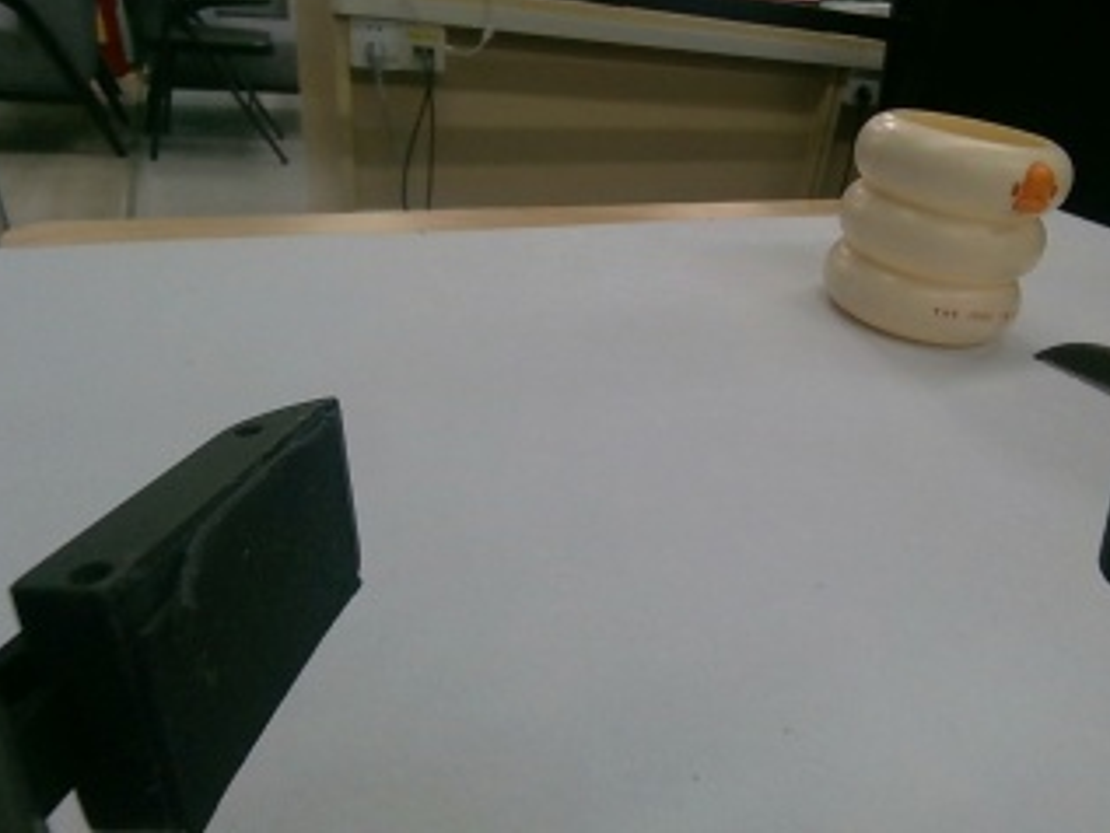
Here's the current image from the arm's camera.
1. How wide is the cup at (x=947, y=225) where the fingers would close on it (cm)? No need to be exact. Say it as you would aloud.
ten centimetres
